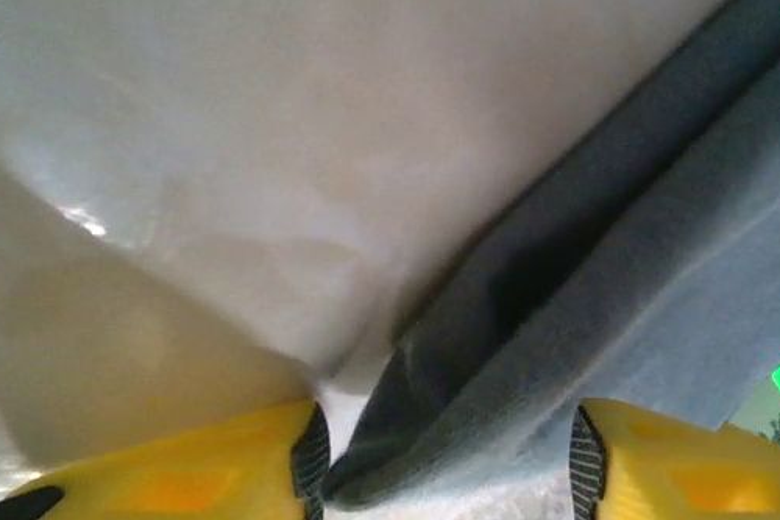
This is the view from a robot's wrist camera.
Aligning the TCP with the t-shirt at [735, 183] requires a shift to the right.
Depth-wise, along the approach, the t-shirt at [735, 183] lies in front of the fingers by 0.6 cm.
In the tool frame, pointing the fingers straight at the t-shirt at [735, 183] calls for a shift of 3.8 cm right and 3.8 cm up.
